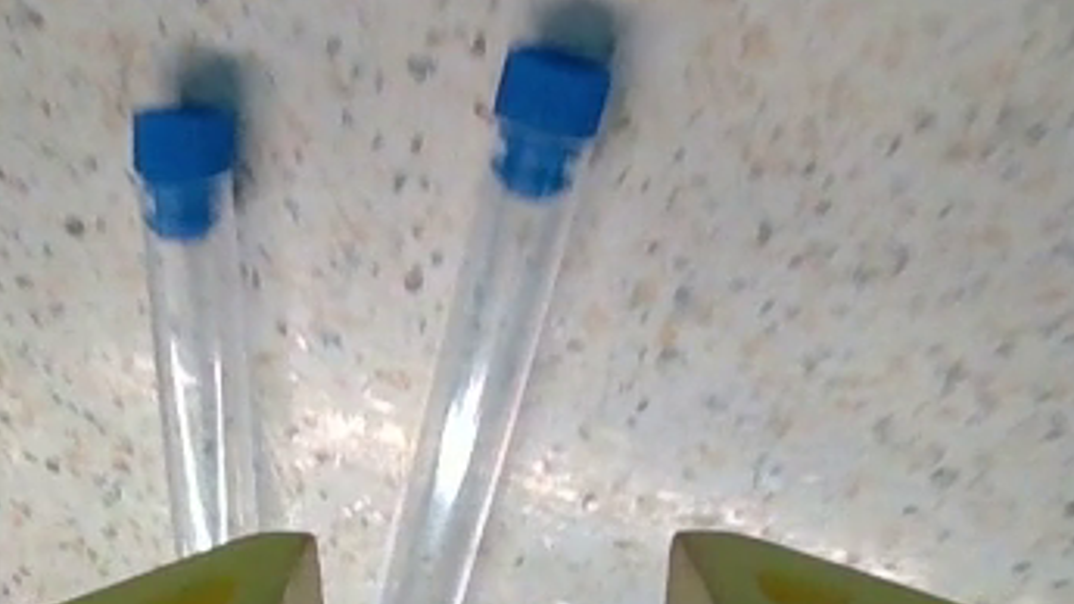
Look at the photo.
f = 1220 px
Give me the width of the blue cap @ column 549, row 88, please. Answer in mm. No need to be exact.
About 15 mm.
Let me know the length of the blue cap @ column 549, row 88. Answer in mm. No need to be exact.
Best guess, 21 mm.
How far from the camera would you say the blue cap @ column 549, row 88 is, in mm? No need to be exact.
About 172 mm from the camera.
